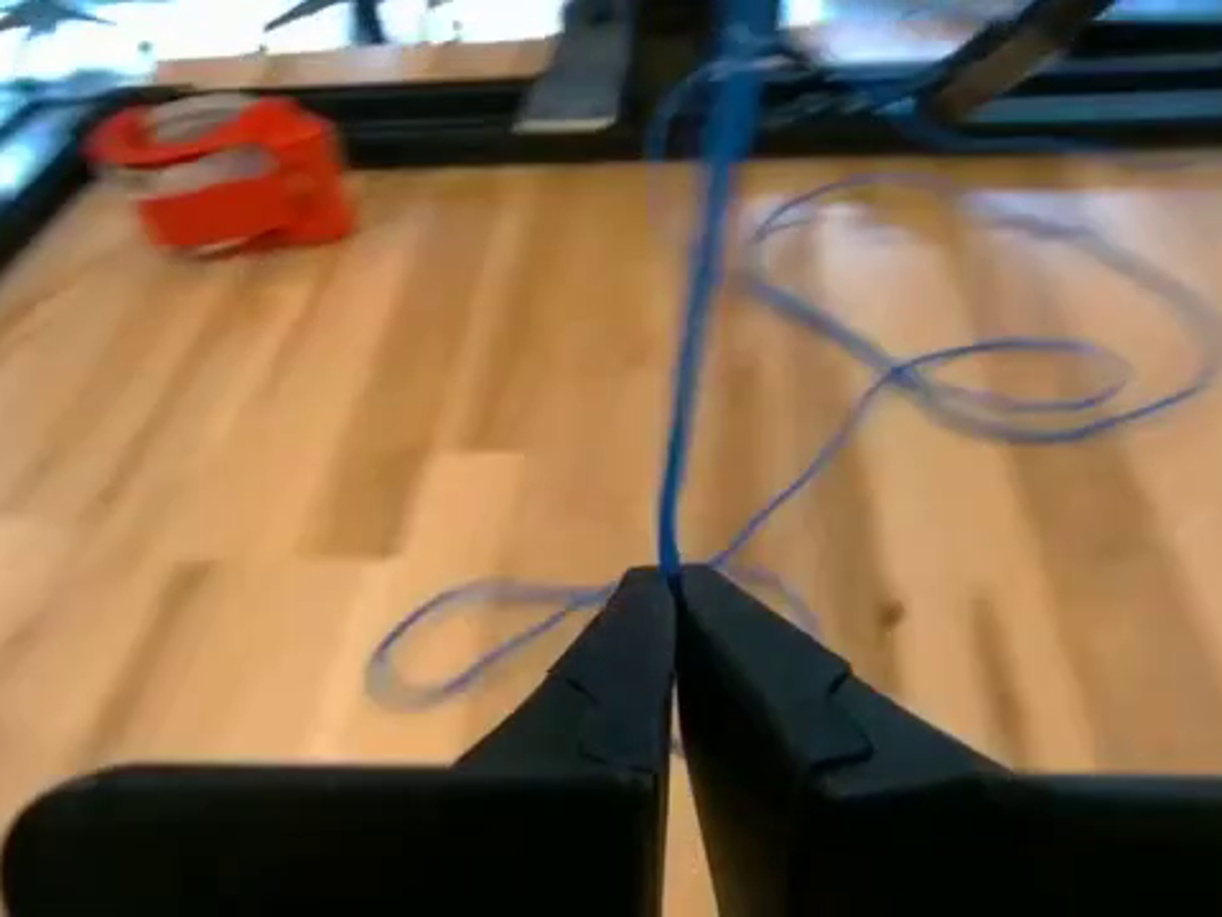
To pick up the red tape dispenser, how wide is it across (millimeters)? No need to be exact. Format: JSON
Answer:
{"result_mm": 111}
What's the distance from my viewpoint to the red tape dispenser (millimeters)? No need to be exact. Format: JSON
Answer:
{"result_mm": 406}
